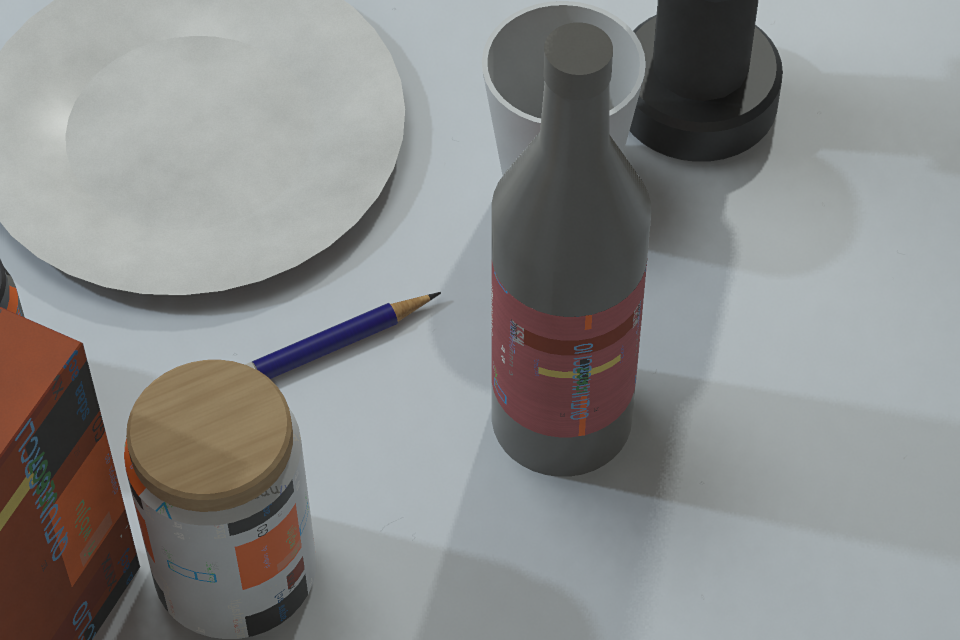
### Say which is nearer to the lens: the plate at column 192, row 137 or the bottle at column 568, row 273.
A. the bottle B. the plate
A. the bottle

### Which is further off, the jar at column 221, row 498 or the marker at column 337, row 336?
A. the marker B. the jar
A. the marker

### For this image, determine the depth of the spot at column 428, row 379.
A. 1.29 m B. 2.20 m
A. 1.29 m

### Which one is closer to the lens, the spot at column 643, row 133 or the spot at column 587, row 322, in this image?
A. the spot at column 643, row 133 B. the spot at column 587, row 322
B. the spot at column 587, row 322

